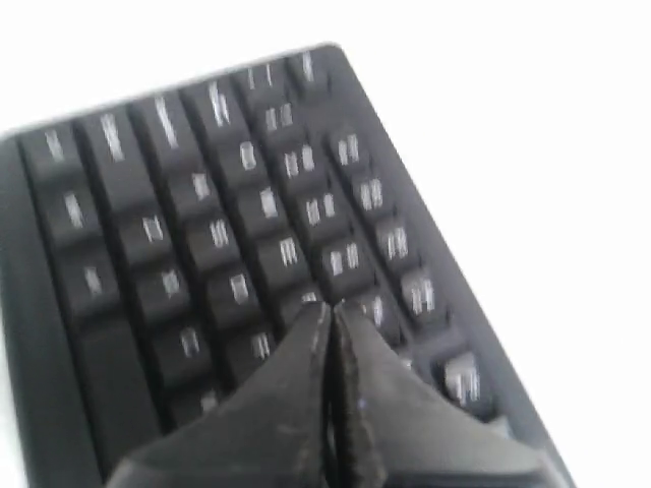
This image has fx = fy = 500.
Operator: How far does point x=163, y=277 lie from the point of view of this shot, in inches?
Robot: 6.2in.
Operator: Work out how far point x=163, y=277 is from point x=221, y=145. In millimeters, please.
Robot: 51mm.
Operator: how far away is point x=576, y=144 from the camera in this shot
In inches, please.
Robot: 8.8in.
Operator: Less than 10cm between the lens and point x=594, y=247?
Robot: Nope.
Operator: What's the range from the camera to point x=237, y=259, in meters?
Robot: 0.163m.
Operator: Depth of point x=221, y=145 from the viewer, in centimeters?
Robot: 17.9cm.
